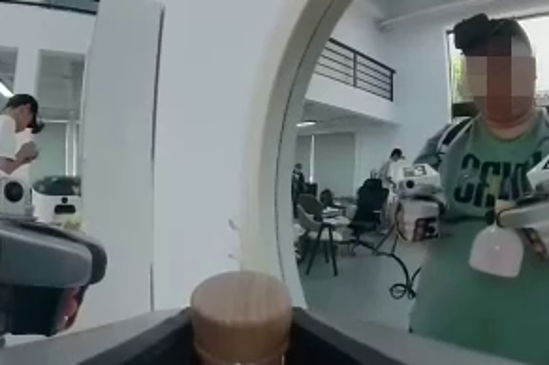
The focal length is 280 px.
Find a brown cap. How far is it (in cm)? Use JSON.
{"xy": [237, 311], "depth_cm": 9.5}
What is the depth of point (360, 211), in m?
3.33
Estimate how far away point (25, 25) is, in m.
2.15
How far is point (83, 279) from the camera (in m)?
0.14
